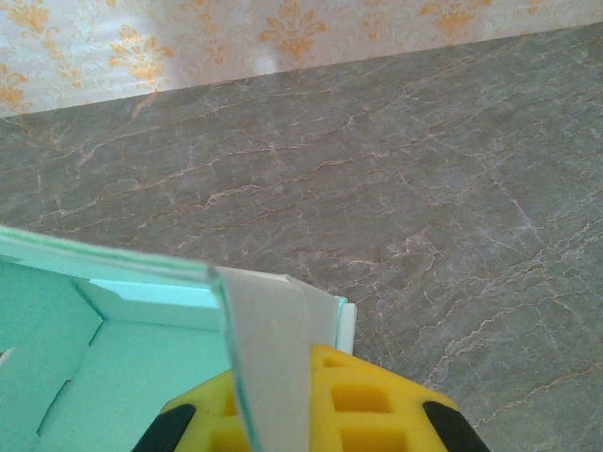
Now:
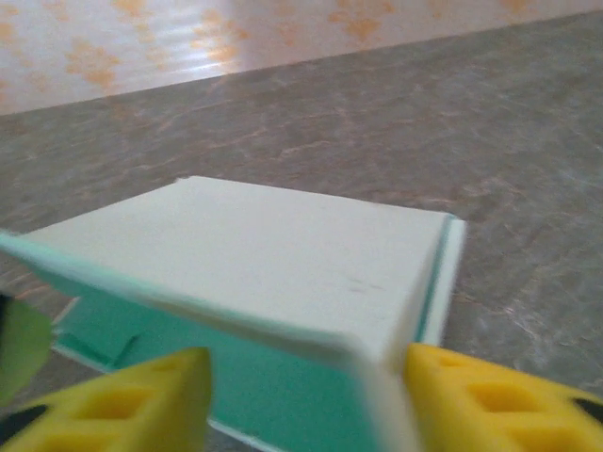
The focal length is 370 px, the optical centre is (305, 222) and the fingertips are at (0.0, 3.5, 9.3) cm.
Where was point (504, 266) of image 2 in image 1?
[419, 341]
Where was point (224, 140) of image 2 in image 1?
[149, 180]
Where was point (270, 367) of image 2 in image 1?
out of view
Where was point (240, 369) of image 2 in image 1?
out of view
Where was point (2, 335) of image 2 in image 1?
out of view
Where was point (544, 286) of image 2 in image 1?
[453, 363]
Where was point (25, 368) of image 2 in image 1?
out of view
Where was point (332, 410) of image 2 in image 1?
out of view
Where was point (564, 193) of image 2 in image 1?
[480, 255]
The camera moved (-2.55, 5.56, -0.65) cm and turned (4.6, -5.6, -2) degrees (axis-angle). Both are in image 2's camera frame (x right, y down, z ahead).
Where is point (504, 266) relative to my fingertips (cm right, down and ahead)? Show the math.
Same point in image 1: (419, 341)
Lens distortion: small
With the camera's turn undone = (419, 341) rotated by (-4.6, 5.6, 2) degrees = (459, 385)
Disparity in y = 385 - 266 = 119 px
Pixels from centre = 385 - 222 = 163 px
Depth = (focal length × move down - pixels from centre × move ahead) / disparity = (370 × 5.56 - 163 × (-0.65)) / 119 = (2057.2 - (-105.95)) / 119 = 2163.15 / 119 = 18.2 cm
Right of the camera = (x - centre x) × depth / focal length = (504 - 305) × 18.2 / 370 = 9.8 cm
Down from the camera = (y - centre y) × depth / focal length = (266 - 222) × 18.2 / 370 = 2.2 cm
From the fingertips = (right, down, depth) - fingertips = (9.8, 2.2, 18.2) - (0.0, 3.5, 9.3) = (9.8, -1.3, 8.9) cm
If I closed now, would that point be between the fingertips? no
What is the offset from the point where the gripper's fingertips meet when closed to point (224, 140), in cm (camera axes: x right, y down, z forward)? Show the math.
Same point in image 1: (149, 180)
Lens distortion: small
With the camera's turn undone = (149, 180) rotated by (-4.6, 5.6, 2) degrees = (192, 206)
Disparity in y = 206 - 140 = 66 px
Pixels from centre = 206 - 222 = -16 px
Depth = (focal length × move down - pixels from centre × move ahead) / disparity = (370 × 5.56 - (-16) × (-0.65)) / 66 = (2057.2 - 10.4) / 66 = 2046.8 / 66 = 31.0 cm
Right of the camera = (x - centre x) × depth / focal length = (224 - 305) × 31.0 / 370 = -6.8 cm
Down from the camera = (y - centre y) × depth / focal length = (140 - 222) × 31.0 / 370 = -6.9 cm
From the fingertips = (right, down, depth) - fingertips = (-6.8, -6.9, 31.0) - (0.0, 3.5, 9.3) = (-6.8, -10.4, 21.7) cm
If I closed now, would that point be between the fingertips? no
